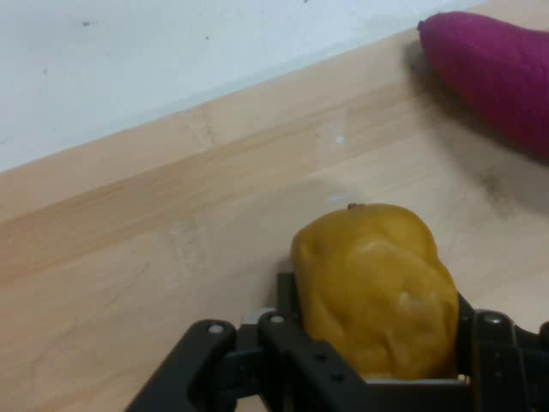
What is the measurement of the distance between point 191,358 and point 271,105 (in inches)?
5.42

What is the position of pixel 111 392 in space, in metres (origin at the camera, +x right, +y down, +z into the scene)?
(-0.064, 0.073, 0.204)

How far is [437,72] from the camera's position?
0.228 meters

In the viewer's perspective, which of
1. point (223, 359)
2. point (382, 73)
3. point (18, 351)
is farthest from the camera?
point (382, 73)

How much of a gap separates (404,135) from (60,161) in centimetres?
14.7

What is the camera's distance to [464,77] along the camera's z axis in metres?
0.214

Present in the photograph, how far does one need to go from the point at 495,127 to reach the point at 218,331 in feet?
0.515

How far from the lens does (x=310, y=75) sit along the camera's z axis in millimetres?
231

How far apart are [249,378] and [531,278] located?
144mm

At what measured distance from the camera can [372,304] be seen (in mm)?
137

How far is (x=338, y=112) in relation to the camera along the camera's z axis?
0.228 m

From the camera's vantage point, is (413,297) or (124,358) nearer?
(413,297)

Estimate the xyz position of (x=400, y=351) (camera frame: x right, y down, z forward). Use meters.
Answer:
(0.032, 0.038, 0.134)

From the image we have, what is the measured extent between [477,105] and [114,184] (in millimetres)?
154

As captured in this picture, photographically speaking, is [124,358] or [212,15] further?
[212,15]

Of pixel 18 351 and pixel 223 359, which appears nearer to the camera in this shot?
pixel 223 359

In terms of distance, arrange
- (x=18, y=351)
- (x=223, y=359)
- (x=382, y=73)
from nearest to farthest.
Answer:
(x=223, y=359)
(x=18, y=351)
(x=382, y=73)

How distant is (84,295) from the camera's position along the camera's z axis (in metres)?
0.209

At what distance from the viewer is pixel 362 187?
223mm

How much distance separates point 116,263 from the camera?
0.694 feet

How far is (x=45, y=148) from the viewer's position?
220 millimetres

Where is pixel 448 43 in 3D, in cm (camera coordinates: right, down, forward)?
(7.2, -6.7, 21.8)

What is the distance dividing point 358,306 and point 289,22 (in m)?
0.147
